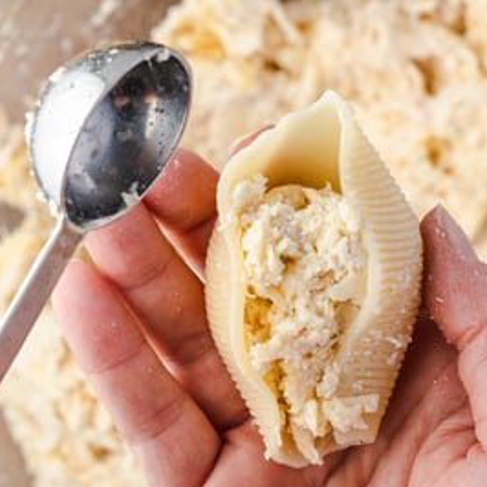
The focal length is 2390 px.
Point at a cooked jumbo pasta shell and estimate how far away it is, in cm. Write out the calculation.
Location: (312, 282)
Edges: (312, 107), (315, 462)
Apparent span = sqrt((315 - 312)**2 + (462 - 107)**2) = 355 px
True span ~ 7.1 cm
Depth = focal length * true span / apparent span = 2390 * 7.1 / 355 = 47.8 cm
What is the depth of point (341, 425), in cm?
48.0
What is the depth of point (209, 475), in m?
0.498
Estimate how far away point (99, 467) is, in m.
0.570
